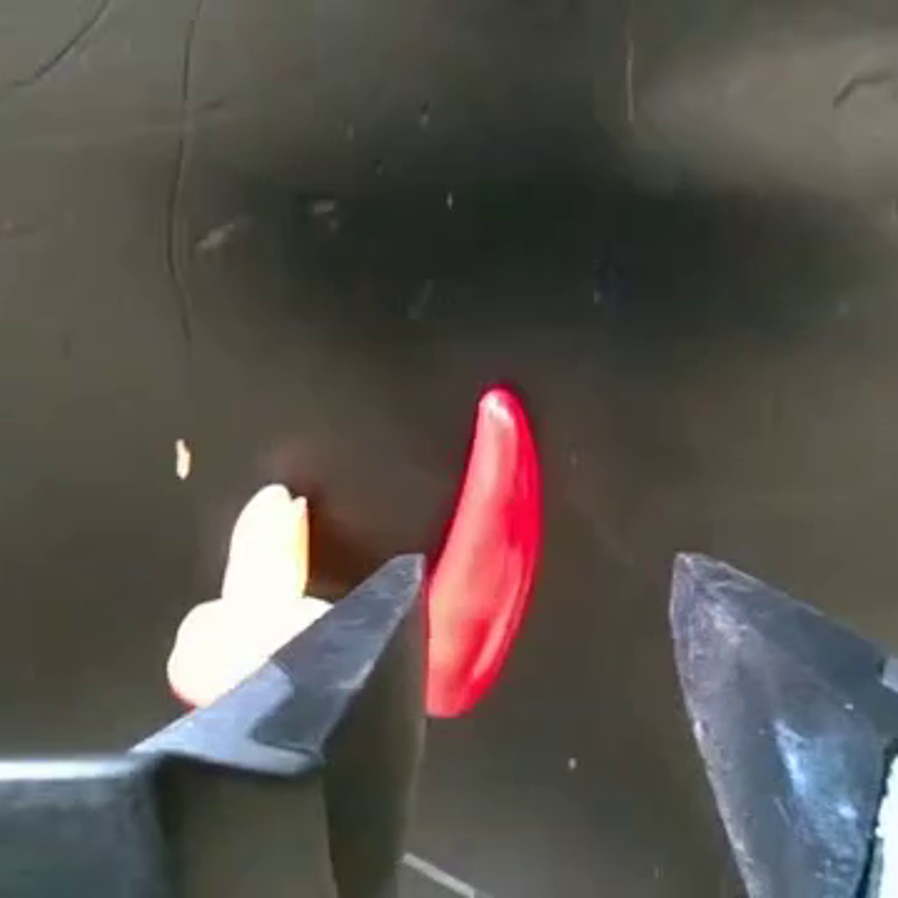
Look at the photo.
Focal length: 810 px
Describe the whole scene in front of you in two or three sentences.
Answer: Two dark, pointed gripper jaws reach in from the bottom of the view over a dark, slightly marked surface. A curved, glossy red object that looks like a chilli lies near the middle, close to the tip of the left jaw. A pale, rounded object is partly hidden behind that same jaw, and a few small specks are scattered around.
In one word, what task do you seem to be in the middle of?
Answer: Grasping
The slim red chilli @ column 487, row 550, left or right of the fingertips, and how much? No need to be exact.
Answer: left by 1 cm
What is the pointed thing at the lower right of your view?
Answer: It is one of the dark jaws of your own gripper.
what's the forward distance to the slim red chilli @ column 487, row 550 from the fingertips along the approach axis
No need to be exact.
Answer: about 2 cm
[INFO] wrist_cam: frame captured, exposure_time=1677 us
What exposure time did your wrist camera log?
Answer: 1677 us
